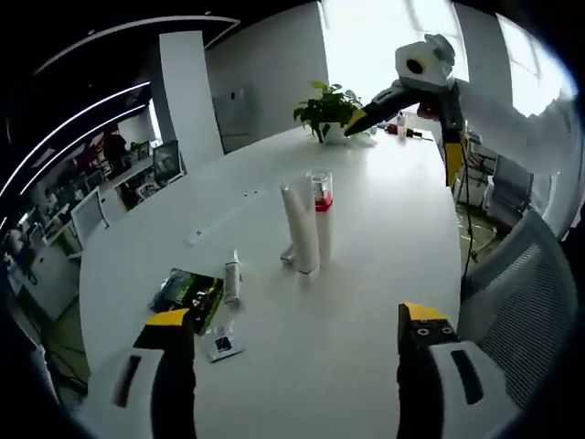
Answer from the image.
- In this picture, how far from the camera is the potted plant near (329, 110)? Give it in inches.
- 33.4 in.
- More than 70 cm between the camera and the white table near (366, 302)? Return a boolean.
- False
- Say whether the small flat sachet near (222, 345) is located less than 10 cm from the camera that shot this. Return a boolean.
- False
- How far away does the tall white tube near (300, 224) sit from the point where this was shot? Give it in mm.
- 237 mm.
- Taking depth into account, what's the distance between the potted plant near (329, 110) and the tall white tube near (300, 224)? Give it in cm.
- 84.2 cm.
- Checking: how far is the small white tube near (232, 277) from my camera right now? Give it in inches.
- 12.0 in.
